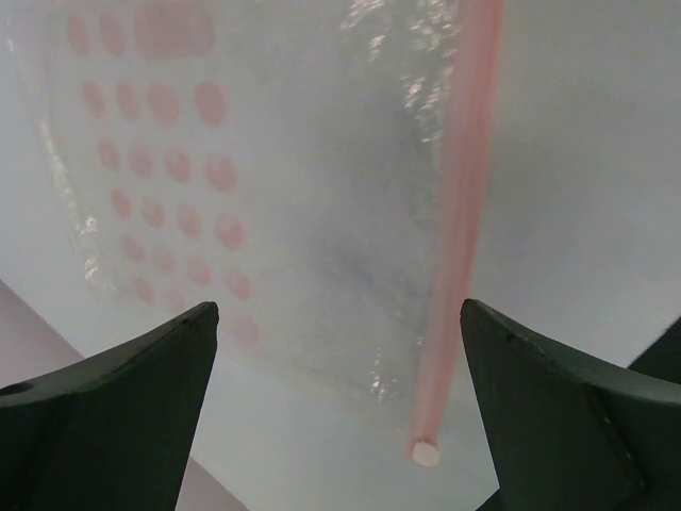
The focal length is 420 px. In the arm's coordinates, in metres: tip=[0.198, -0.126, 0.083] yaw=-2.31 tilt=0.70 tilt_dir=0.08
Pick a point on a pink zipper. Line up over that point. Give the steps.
Pink zipper: at (474, 77)
Spot straight below the gripper: (416, 243)
Error right in the picture ≈ 0.020 m
Error up in the picture ≈ 0.075 m
Picture right, in the arm's axes = (cos(yaw), sin(yaw)) = (cos(-2.31), sin(-2.31)) = (-0.674, -0.739)
Picture up, in the arm's axes = (-sin(yaw), cos(yaw)) = (0.739, -0.674)
Move = error right · picture right + error up · picture up = 0.020 · (-0.674, -0.739) + 0.075 · (0.739, -0.674) = (0.042, -0.065) m
New position = tip + move = (0.198, -0.126) + (0.042, -0.065) = (0.240, -0.191) m
Distance to move = √(0.042² + (-0.065)²) = 0.077 m
Already lined up (within 0.02 m)? 0.077 ≥ 0.02, so no
